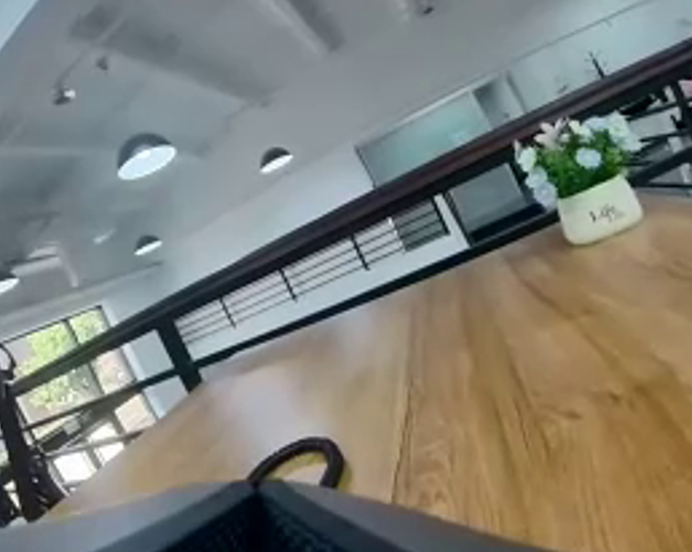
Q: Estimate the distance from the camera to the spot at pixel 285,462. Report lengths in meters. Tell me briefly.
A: It's roughly 0.38 m from the lens.
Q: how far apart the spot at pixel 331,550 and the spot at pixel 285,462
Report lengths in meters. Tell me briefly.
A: Best guess: 0.34 m.
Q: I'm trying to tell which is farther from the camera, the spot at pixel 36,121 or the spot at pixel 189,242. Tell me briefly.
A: The spot at pixel 189,242, by depth.
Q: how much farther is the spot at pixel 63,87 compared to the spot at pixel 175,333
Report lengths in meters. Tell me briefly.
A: Close to 1.19 m.
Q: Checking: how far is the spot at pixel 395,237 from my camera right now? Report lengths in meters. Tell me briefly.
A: The spot at pixel 395,237 sits about 5.13 m away.
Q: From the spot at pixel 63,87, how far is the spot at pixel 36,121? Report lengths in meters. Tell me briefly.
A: Looks like 0.63 m.
